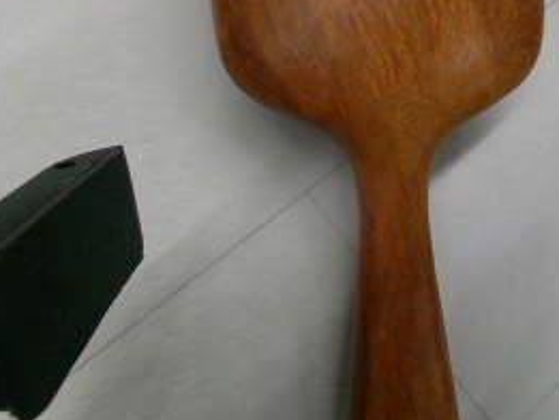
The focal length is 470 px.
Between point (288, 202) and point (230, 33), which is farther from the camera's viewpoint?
point (288, 202)

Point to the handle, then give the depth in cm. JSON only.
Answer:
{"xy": [401, 303], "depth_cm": 10.8}

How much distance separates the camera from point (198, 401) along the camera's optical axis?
0.134 m

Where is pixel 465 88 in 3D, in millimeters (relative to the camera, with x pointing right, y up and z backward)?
(45, 29, -107)

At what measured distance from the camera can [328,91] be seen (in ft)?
0.351

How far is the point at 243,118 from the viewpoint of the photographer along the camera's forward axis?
14.1 cm

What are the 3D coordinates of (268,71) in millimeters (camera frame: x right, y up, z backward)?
(-2, 32, -108)

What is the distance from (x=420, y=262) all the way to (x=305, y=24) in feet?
0.199

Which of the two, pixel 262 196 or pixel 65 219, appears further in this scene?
pixel 262 196

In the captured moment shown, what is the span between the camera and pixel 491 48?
0.346 feet

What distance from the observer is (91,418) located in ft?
0.439

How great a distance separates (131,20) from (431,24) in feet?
0.295

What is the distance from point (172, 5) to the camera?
145 millimetres

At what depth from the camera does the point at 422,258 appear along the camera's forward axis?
0.345 feet

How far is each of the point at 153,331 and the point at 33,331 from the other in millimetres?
73

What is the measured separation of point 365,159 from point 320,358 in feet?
0.199

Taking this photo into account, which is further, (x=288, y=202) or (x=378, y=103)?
(x=288, y=202)

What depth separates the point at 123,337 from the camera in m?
0.136
